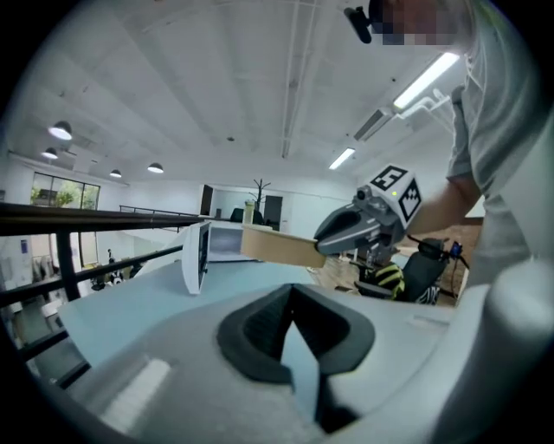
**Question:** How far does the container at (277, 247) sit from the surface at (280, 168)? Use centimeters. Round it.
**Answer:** ~492 centimeters

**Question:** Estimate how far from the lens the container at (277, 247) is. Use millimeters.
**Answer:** ~187 millimeters

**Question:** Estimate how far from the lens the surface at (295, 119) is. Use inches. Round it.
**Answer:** ~106 inches

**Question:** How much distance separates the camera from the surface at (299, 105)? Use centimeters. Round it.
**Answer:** ~225 centimeters

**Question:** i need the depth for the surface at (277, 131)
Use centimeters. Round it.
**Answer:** ~356 centimeters

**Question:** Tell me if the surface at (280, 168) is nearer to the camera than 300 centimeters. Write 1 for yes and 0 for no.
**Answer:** 0

